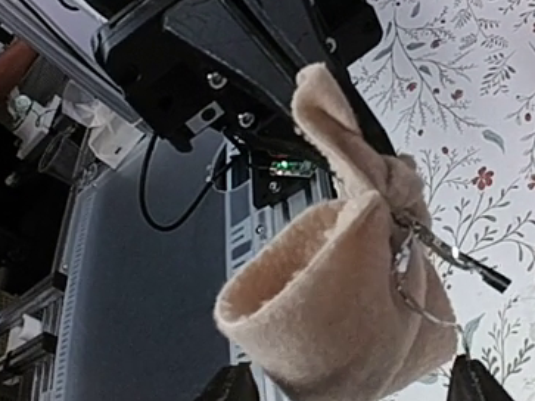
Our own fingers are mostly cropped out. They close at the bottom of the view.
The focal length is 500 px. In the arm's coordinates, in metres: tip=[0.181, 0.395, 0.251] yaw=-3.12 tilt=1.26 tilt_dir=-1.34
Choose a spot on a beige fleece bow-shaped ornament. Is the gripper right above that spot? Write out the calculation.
Beige fleece bow-shaped ornament: pixel (313, 308)
Going straight down, the gripper lands at: (349, 386)
Error right in the picture ≈ 0.004 m
Error up in the picture ≈ 0.011 m
Picture right, in the arm's axes = (cos(yaw), sin(yaw)) = (cos(-3.12), sin(-3.12)) = (-1.000, -0.022)
Picture up, in the arm's axes = (-sin(yaw), cos(yaw)) = (0.022, -1.000)
Move = error right * picture right + error up * picture up = 0.004 * (-1.000, -0.022) + 0.011 * (0.022, -1.000) = (-0.004, -0.011) m
Target = tip + move = (0.181, 0.395) + (-0.004, -0.011) = (0.177, 0.384) m
Length of the move = sqrt((-0.004)^2 + (-0.011)^2) = 0.012 m
Lined up (within 0.02 m)? 0.012 < 0.02, so yes
